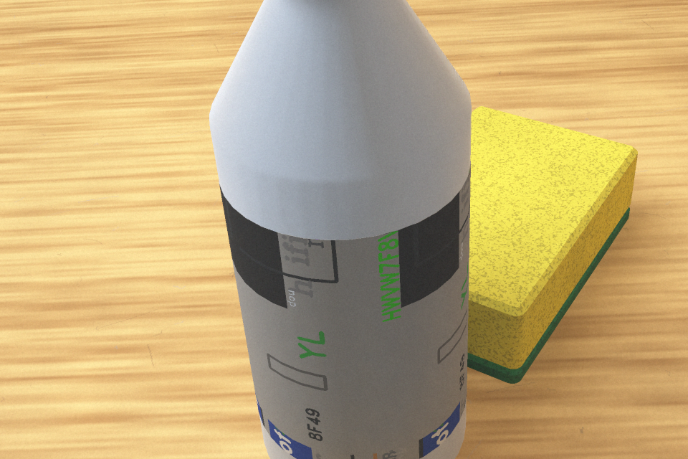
Nearer to camera: pixel [381, 101], or pixel [113, 422]? Use a full sentence.

Weighing pixel [381, 101] against pixel [113, 422] for camera distance, the nearer is pixel [381, 101].

Compute the norm of the vector from pixel [253, 407] to pixel [381, 101]. Use cm. Use a full sentence.

A string stretched from pixel [253, 407] to pixel [381, 101] would measure 14.5 cm.

Is it the case that pixel [590, 276] lies farther from the camera than pixel [126, 4]? (yes/no)

No

Along the viewing direction, how far away is pixel [253, 407], in cm? Use a full sentence.

Along the camera's viewing axis, pixel [253, 407] is 33.8 cm out.

Which one's nearer, pixel [507, 32] or pixel [203, 155]? Use a full sentence.

Depth-wise, of pixel [507, 32] and pixel [203, 155], the nearer is pixel [203, 155].

